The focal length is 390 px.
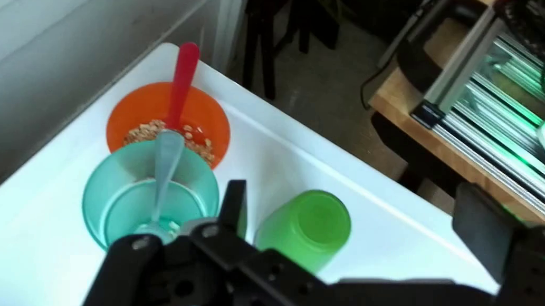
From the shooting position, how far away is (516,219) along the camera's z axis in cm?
12.6

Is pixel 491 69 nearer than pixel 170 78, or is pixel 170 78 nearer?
pixel 170 78

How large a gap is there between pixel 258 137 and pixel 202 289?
349 millimetres

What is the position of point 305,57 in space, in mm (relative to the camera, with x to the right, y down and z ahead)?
(152, -438, 1760)

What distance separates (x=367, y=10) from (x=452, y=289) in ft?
6.438

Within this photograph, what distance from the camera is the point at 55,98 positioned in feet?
2.363

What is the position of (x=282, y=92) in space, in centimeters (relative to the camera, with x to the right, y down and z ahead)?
(4.2, -25.6, 163.2)

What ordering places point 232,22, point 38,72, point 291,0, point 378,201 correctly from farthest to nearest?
1. point 291,0
2. point 232,22
3. point 38,72
4. point 378,201

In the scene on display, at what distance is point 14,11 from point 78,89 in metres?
0.258

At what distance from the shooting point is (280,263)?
9.3cm

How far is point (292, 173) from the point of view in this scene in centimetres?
44.9

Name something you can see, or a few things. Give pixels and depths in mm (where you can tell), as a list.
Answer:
- red-handled utensil (184, 80): 397 mm
- silver spoon (165, 165)
- upside-down green cup (312, 228): 312 mm
- orange bowl (217, 126): 408 mm
- blue cup (108, 191): 238 mm

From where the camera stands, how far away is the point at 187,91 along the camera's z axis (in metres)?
0.402

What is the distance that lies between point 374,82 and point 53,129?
53.63 inches

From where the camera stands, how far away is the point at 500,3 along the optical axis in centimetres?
57.1

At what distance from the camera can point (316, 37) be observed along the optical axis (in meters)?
1.848

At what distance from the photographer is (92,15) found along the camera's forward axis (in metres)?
0.677

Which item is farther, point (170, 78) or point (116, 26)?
point (116, 26)
